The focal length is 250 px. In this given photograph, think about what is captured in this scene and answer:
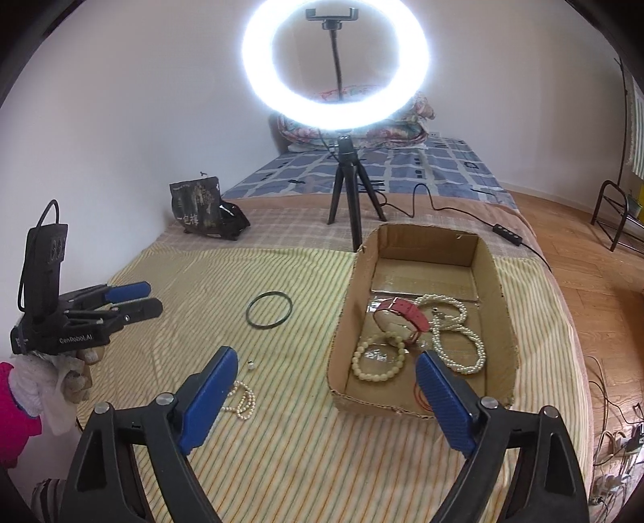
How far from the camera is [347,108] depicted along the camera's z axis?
300mm

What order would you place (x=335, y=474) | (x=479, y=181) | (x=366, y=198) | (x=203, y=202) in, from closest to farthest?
(x=335, y=474) < (x=203, y=202) < (x=366, y=198) < (x=479, y=181)

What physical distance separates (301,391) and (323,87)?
168.5cm

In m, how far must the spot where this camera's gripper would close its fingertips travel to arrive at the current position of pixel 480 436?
0.090

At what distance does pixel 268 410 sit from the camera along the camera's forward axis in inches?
9.38

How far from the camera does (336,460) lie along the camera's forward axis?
7.46 inches

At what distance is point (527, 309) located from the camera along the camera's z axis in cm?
26.4

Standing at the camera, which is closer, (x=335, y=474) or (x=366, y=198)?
(x=335, y=474)

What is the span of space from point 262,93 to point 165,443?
40.9 centimetres

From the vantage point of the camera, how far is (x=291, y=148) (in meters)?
1.151

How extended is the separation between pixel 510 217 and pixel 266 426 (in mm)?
634

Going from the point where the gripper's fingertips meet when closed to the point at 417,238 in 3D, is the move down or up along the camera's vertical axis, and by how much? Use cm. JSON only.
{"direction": "up", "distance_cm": 10.0}

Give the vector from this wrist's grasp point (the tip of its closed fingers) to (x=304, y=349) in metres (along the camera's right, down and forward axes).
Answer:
(-0.025, 0.048, 0.164)

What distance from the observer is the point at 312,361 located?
0.916 ft

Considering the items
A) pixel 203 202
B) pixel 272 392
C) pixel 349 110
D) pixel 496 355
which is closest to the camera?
pixel 496 355

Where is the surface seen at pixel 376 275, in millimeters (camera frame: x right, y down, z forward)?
(76, -7, 358)

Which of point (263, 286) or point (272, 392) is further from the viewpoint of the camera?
point (263, 286)

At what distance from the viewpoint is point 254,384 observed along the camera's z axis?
10.42 inches

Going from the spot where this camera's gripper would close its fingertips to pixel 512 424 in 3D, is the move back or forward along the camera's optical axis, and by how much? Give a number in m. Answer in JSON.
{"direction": "back", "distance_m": 0.078}

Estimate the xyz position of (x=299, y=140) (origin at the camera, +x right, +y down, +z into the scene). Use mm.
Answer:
(-126, -704, 1096)

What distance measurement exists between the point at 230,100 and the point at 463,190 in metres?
0.937

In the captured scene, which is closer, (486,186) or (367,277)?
(367,277)

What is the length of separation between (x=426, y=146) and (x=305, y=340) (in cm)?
117.3

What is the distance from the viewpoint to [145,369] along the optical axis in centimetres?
29.2

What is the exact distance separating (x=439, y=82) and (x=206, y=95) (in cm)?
129.5

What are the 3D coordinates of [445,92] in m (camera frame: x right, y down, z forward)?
(0.738, -1.149, 1.048)

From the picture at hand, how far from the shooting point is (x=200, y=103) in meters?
0.634
